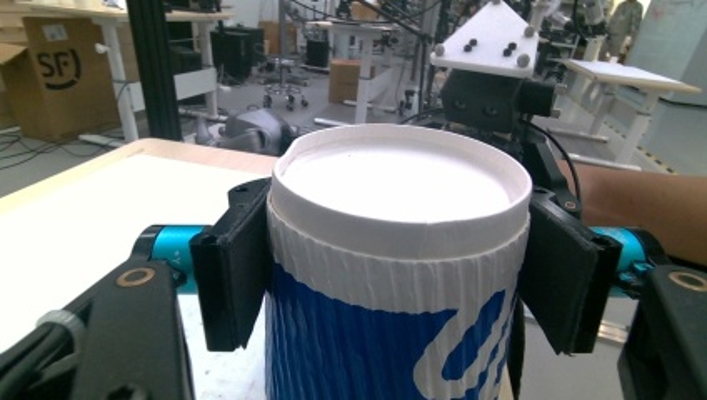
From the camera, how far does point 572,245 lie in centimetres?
7.6

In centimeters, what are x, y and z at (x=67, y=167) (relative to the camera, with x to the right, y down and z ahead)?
(-148.1, -16.7, 185.8)

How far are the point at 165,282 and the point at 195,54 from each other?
3.081 m

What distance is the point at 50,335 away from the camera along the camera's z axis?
60mm

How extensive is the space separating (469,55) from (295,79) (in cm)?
440.8

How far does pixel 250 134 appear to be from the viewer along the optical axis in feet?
6.174

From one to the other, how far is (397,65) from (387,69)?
332mm

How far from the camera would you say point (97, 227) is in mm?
380

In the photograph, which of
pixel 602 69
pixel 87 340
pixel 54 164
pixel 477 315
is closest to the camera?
pixel 87 340

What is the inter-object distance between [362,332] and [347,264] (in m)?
0.015

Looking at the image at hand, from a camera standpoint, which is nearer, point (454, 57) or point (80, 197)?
point (454, 57)

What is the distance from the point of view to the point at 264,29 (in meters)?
4.881

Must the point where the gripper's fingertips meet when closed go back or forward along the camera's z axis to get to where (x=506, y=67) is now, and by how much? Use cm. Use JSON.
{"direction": "forward", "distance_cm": 6.6}

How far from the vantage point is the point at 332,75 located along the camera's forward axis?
3467 millimetres

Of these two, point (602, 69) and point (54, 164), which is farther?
point (602, 69)

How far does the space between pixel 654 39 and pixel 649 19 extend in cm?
24.7

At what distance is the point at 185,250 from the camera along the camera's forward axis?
80mm

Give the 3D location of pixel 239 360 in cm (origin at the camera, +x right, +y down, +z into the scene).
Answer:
(-8.2, 11.5, 25.7)

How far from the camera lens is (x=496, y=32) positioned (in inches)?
7.88

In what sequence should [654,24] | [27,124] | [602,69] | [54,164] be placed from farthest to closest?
[654,24] > [602,69] > [27,124] > [54,164]

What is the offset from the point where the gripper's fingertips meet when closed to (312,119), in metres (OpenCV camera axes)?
(-0.345, -0.666, 2.849)

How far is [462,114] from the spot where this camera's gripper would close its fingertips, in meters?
0.124

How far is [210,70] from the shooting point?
2500mm

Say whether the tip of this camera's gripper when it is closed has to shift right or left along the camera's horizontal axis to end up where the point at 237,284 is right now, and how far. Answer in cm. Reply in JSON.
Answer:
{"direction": "left", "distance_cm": 3.4}

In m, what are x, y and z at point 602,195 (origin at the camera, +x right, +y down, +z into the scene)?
(0.192, -0.003, 0.277)

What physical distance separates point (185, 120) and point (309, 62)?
9.272 feet

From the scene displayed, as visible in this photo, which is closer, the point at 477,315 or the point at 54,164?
the point at 477,315
